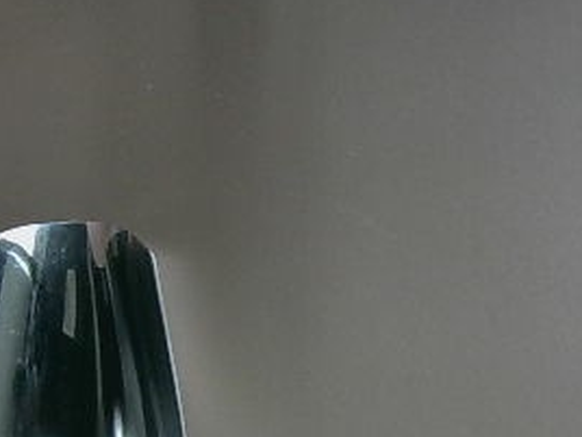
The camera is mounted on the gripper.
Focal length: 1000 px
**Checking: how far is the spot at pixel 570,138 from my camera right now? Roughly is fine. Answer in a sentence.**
The camera is 37 cm from the spot at pixel 570,138.

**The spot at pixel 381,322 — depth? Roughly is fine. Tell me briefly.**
37 cm or so.

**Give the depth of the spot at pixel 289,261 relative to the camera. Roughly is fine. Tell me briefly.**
37 cm from the camera.

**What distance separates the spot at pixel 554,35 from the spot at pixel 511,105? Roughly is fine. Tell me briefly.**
About 3 cm, straight-line.

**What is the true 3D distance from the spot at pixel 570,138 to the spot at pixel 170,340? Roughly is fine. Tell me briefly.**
Straight line: 16 cm.

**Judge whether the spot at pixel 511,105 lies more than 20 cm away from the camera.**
yes

